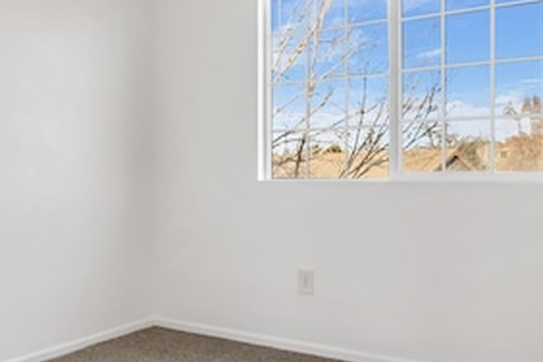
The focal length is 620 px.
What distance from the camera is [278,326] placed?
3355 millimetres

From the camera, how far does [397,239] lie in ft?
10.1

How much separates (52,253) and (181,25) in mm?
1523

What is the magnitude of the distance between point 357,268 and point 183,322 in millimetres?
1088

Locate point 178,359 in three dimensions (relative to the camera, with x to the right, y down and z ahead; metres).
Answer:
(-0.46, 0.87, 3.05)

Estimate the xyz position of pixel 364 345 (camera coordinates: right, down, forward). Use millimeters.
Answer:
(424, 789, 3163)

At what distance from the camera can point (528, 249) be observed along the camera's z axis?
2.85 m

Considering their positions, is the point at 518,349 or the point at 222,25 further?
the point at 222,25

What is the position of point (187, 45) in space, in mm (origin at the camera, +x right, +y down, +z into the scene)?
(-491, -787, 3587)

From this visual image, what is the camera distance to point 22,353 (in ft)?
9.08

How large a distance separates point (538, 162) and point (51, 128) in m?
2.18

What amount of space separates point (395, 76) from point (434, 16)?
312 mm

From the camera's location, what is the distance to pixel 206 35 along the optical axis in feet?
11.6

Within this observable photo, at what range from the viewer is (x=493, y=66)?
2985 mm

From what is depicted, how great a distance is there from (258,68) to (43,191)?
1.33 metres

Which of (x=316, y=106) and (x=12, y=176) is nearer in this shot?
(x=12, y=176)

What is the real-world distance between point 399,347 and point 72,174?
179cm

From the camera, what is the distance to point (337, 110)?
10.9ft

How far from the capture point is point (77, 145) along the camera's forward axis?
10.3ft

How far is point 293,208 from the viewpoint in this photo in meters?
3.32

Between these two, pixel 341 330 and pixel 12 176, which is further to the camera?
pixel 341 330
